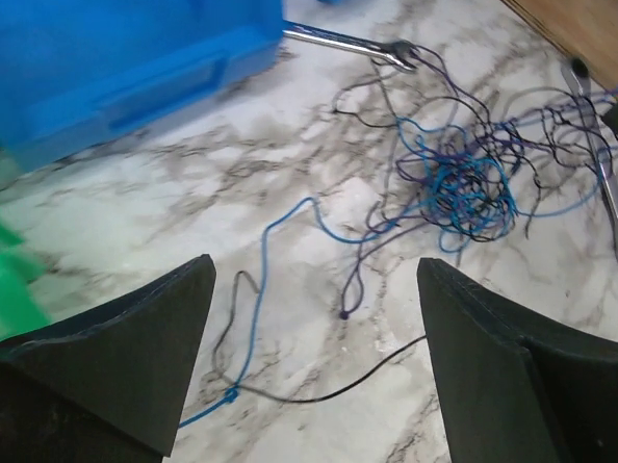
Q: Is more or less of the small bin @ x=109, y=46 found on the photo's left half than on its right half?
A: More
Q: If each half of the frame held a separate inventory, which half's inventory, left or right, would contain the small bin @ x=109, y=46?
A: Left
